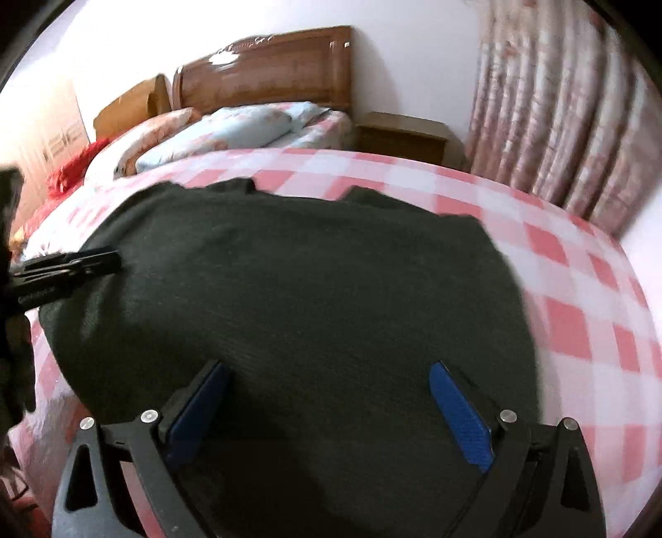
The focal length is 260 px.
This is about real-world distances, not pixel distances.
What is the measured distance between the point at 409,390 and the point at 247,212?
176 millimetres

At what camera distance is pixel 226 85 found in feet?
4.00

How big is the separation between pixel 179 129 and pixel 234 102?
1.941 feet

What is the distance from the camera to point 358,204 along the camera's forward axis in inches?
8.21

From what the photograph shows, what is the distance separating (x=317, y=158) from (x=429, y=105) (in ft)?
4.33

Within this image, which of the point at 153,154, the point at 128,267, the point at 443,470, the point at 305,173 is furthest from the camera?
the point at 153,154

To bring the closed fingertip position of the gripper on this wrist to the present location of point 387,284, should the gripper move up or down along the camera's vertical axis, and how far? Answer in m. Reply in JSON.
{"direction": "up", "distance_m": 0.039}

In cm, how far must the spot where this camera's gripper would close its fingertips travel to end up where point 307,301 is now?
3.4

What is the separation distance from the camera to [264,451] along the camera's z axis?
8.7 cm

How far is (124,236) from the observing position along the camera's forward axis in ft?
0.63

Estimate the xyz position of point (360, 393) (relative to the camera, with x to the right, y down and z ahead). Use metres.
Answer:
(0.012, 0.044, 0.101)

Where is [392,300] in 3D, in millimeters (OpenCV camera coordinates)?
(32, 5, 131)

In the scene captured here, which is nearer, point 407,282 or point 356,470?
point 356,470

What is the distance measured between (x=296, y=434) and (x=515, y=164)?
0.85 metres

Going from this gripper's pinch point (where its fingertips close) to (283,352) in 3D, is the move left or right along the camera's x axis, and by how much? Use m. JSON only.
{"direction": "left", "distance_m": 0.023}

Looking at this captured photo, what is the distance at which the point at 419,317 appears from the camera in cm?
12.4

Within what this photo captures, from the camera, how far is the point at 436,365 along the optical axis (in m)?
0.10

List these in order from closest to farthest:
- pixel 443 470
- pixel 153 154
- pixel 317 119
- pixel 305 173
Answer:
pixel 443 470 < pixel 305 173 < pixel 153 154 < pixel 317 119

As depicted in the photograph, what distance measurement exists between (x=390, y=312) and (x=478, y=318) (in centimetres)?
4.9

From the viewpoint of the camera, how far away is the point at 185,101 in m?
1.35

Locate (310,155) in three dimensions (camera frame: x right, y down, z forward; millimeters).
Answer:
(-28, -185, 315)

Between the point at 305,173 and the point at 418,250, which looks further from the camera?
the point at 305,173

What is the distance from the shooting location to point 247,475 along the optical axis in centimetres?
8.0

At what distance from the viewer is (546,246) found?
7.54 inches

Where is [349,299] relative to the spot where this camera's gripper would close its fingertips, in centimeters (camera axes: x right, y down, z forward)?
(0.9, -3.2, 0.4)

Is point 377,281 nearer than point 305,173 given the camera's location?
Yes

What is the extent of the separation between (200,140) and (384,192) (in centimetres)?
79.3
